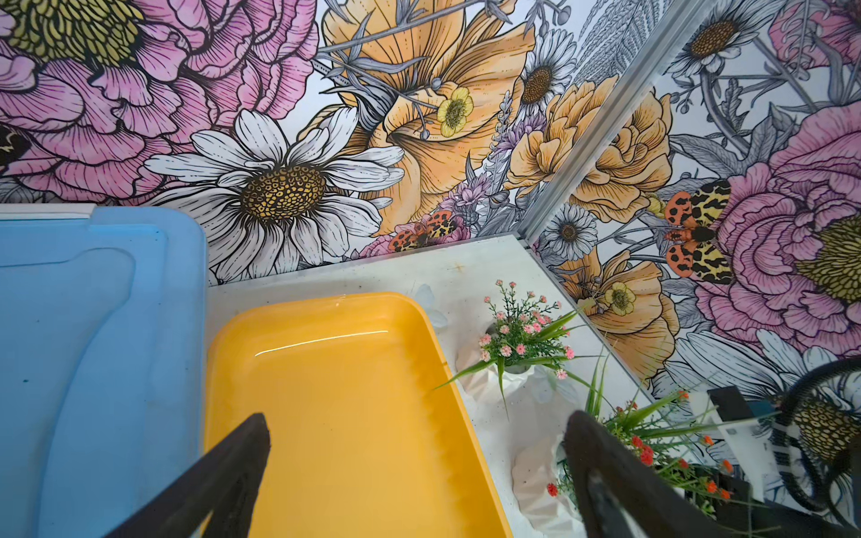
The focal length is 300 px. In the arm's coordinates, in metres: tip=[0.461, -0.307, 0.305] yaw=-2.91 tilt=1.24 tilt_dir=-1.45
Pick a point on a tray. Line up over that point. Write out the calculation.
Tray: pixel (378, 467)
Spot straight below the gripper: (332, 520)
Error right in the image ≈ 0.042 m
Error up in the image ≈ 0.046 m
Image right, in the arm's axes = (cos(yaw), sin(yaw)) = (cos(-2.91), sin(-2.91)) = (-0.973, -0.230)
Image up, in the arm's axes = (-sin(yaw), cos(yaw)) = (0.230, -0.973)
Move = error right · image right + error up · image up = 0.042 · (-0.973, -0.230) + 0.046 · (0.230, -0.973) = (-0.030, -0.054) m
New position = tip + move = (0.461, -0.307) + (-0.030, -0.054) = (0.431, -0.361) m
Length of the move = √((-0.030)² + (-0.054)²) = 0.062 m
Lined up already (within 0.02 m)? 0.062 ≥ 0.02, so no
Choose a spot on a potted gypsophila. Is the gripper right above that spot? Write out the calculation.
Potted gypsophila: pixel (518, 346)
Spot straight below the gripper: (332, 520)
Error right in the image ≈ 0.174 m
Error up in the image ≈ 0.145 m
Image right, in the arm's axes = (cos(yaw), sin(yaw)) = (cos(-2.91), sin(-2.91)) = (-0.973, -0.230)
Image up, in the arm's axes = (-sin(yaw), cos(yaw)) = (0.230, -0.973)
Move = error right · image right + error up · image up = 0.174 · (-0.973, -0.230) + 0.145 · (0.230, -0.973) = (-0.136, -0.181) m
New position = tip + move = (0.461, -0.307) + (-0.136, -0.181) = (0.325, -0.488) m
Length of the move = √((-0.136)² + (-0.181)²) = 0.226 m
Lined up (within 0.02 m)? 0.226 ≥ 0.02, so no
